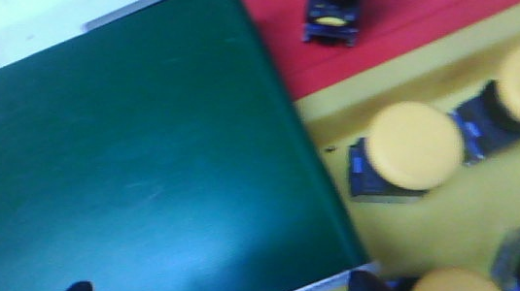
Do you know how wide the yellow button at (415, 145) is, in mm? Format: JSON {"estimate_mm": 39}
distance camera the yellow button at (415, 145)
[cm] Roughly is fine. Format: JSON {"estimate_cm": 20}
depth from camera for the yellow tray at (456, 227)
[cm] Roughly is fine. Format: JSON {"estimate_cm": 27}
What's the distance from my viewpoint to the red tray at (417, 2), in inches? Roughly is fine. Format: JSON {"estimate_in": 12}
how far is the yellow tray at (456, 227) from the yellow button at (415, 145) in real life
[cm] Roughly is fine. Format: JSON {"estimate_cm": 9}
